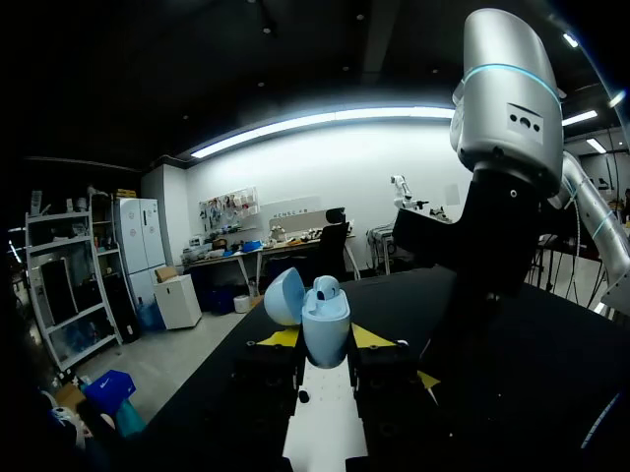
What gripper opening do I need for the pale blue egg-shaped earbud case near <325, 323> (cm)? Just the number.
2.4
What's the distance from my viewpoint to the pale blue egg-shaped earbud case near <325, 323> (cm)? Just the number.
9.2
